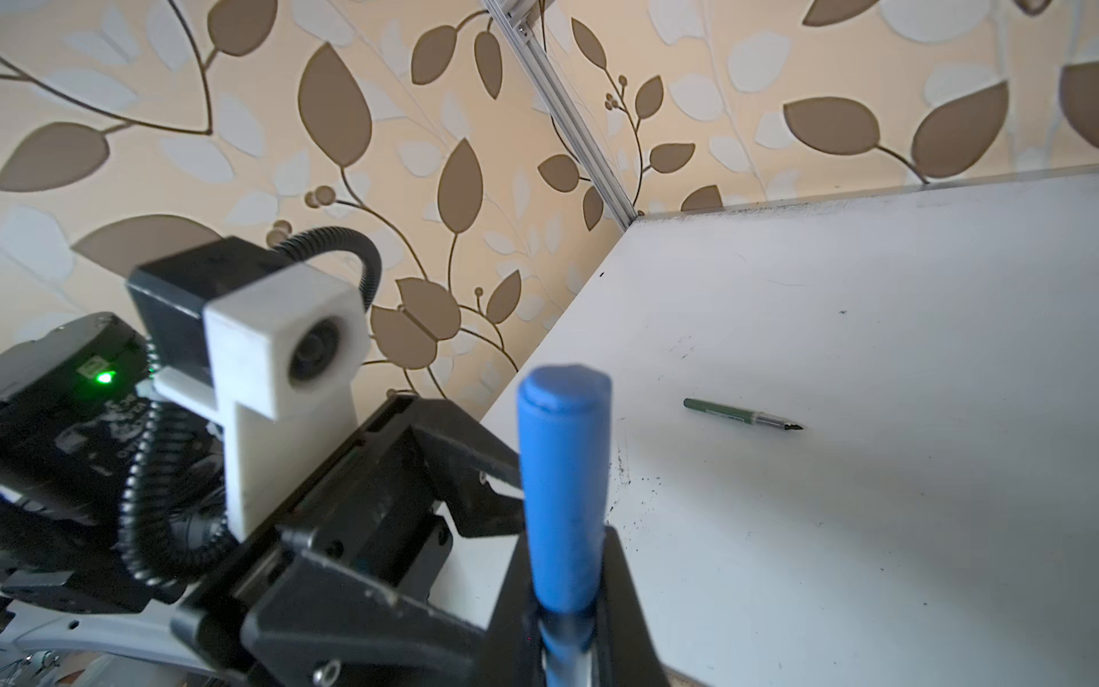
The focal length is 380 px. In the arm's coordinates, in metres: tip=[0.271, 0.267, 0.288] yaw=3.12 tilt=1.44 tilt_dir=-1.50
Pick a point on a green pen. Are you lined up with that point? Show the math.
Green pen: at (739, 414)
Where the gripper would land if lowered vertically: below the image
Offset right in the image ≈ 0.040 m
Offset up in the image ≈ 0.225 m
Image right, in the arm's axes = (cos(yaw), sin(yaw)) = (cos(3.12), sin(3.12)) = (-1.000, 0.022)
Image up, in the arm's axes = (-sin(yaw), cos(yaw)) = (-0.022, -1.000)
Move = offset right · image right + offset up · image up = 0.040 · (-1.000, 0.022) + 0.225 · (-0.022, -1.000) = (-0.045, -0.224) m
Target = tip + move = (0.271, 0.267) + (-0.045, -0.224) = (0.226, 0.043) m
Length of the move = √((-0.045)² + (-0.224)²) = 0.228 m
Lined up (within 0.02 m)? 0.228 ≥ 0.02, so no
